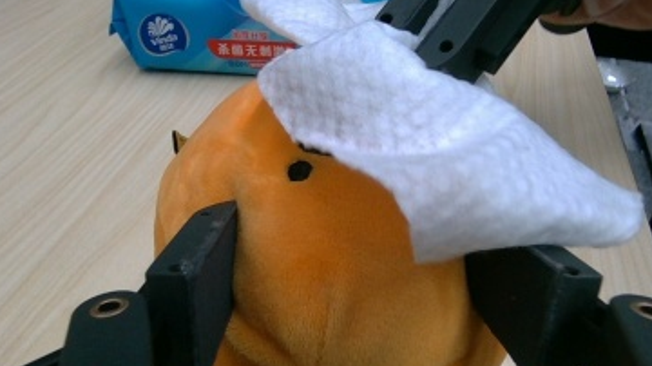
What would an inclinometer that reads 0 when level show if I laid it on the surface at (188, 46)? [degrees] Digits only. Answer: 89
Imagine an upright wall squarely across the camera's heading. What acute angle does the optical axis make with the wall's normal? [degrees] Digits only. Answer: 47
